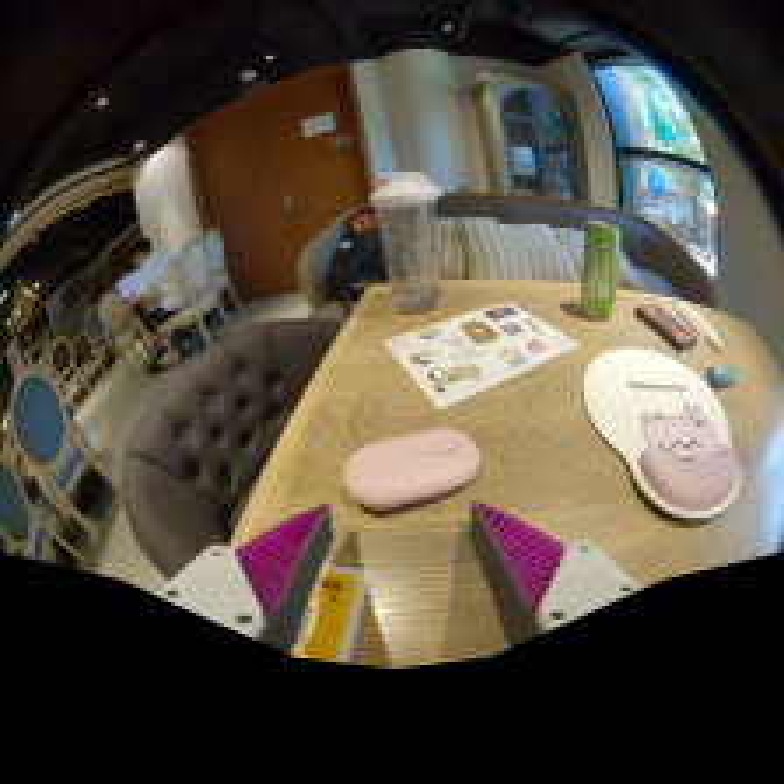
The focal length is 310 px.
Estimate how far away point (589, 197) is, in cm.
180.5
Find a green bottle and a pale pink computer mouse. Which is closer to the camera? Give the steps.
Green bottle: pixel (603, 239), depth ≈ 30.2 cm
Pale pink computer mouse: pixel (397, 470), depth ≈ 22.2 cm
Compare the depths: 22.2 < 30.2
Closer: pale pink computer mouse
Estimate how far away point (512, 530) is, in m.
0.120
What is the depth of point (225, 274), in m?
2.672
